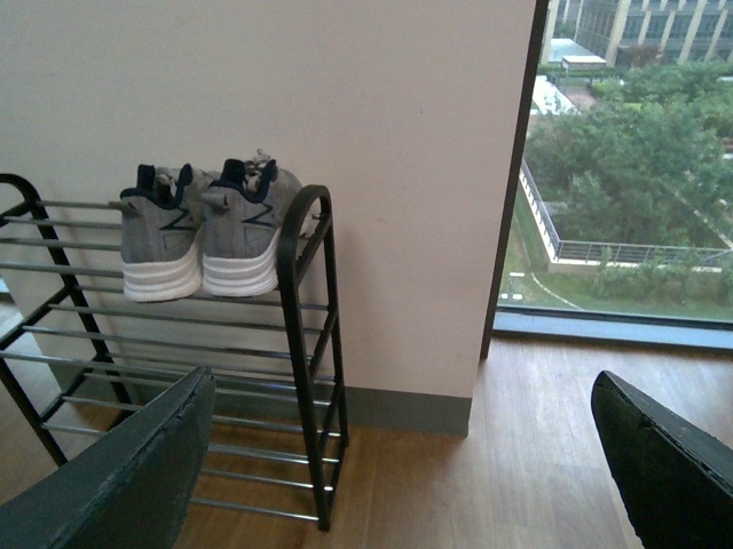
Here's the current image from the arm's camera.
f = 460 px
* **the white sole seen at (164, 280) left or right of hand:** left
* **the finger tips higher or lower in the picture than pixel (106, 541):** higher
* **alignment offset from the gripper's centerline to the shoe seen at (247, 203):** left by 12.6cm and down by 8.8cm
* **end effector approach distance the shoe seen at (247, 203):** 34.8cm
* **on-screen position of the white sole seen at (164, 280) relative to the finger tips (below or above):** above
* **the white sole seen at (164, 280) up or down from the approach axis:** down
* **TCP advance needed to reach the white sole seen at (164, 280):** 32.8cm
